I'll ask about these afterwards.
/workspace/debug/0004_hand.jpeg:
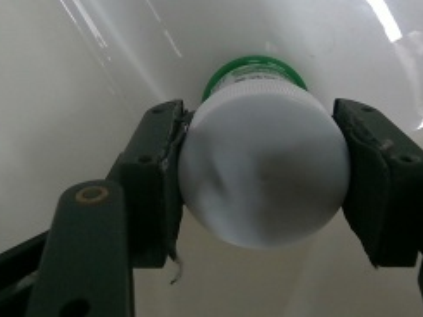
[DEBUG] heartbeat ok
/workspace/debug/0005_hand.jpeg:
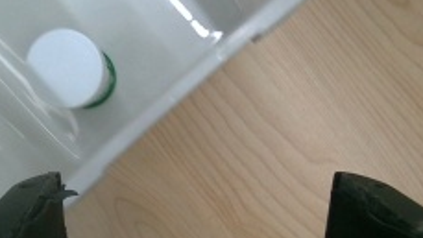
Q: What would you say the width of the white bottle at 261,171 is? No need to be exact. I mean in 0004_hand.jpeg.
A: Roughly 4 centimeters.
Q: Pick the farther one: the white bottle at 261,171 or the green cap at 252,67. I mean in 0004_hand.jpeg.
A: Looks like the green cap.
